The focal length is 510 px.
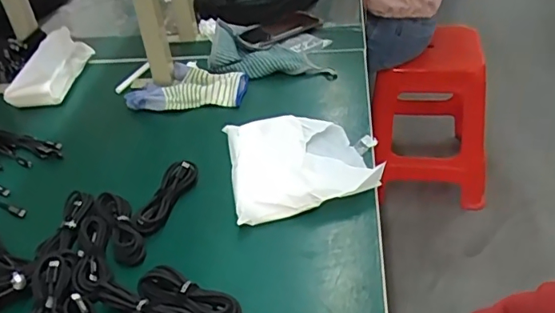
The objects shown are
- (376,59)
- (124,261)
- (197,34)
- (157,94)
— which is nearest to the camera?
(124,261)

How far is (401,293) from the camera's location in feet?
4.210

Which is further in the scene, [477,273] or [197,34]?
[477,273]

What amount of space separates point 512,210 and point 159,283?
1372 millimetres

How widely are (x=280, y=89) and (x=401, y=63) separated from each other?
0.763m

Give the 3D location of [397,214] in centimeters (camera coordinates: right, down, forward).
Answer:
(35.5, 17.2, 149.7)

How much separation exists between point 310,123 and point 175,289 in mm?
301

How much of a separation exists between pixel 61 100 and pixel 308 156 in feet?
1.437

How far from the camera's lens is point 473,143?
174.7cm

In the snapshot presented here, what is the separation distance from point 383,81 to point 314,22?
0.573m

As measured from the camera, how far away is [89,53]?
3.043 feet

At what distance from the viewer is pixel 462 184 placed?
5.267 feet

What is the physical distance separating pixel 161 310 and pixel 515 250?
54.64 inches

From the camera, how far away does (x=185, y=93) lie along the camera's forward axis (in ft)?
2.554

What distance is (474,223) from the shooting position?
5.147 ft

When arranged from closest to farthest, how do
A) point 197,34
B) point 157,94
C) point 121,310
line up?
1. point 121,310
2. point 157,94
3. point 197,34

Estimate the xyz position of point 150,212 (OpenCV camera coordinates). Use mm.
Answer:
(-145, 64, 585)

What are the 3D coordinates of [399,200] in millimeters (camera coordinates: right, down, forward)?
(368, 132, 1528)

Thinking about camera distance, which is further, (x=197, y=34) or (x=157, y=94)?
(x=197, y=34)

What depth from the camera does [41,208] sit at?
24.37 inches

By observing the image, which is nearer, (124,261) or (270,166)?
(124,261)

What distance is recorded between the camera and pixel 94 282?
0.511 m

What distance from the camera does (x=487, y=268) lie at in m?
1.498
